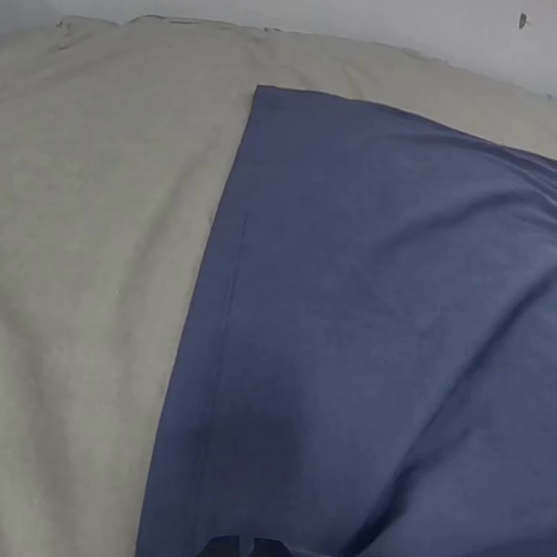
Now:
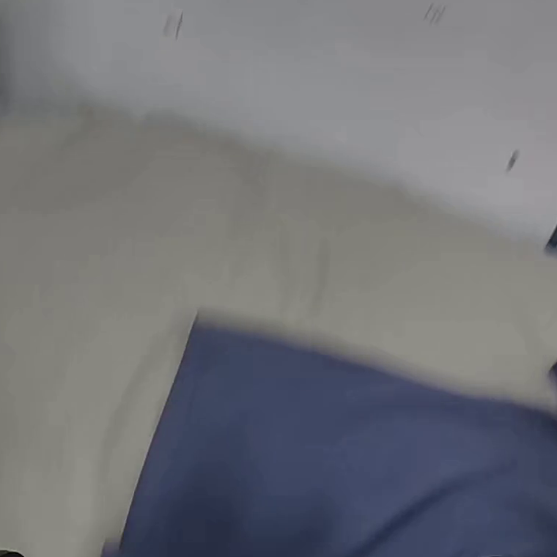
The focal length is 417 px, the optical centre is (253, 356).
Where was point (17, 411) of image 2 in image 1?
[32, 245]
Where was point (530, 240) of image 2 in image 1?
[553, 97]
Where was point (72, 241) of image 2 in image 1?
[77, 104]
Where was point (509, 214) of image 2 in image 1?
[527, 78]
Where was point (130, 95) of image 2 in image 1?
[109, 6]
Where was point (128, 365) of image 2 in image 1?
[163, 182]
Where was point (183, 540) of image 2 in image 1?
[272, 344]
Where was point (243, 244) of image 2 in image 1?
[266, 85]
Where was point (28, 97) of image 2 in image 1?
[2, 34]
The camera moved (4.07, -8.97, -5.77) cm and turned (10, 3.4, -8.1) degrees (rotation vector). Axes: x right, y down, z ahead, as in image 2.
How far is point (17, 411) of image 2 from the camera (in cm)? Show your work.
Match in image 1: (32, 245)
Lens distortion: too large to triangulate
Estimated depth ≈ 28.7 cm
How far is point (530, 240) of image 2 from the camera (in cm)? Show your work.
Match in image 1: (553, 97)
Lens distortion: too large to triangulate
Estimated depth ≈ 104.5 cm
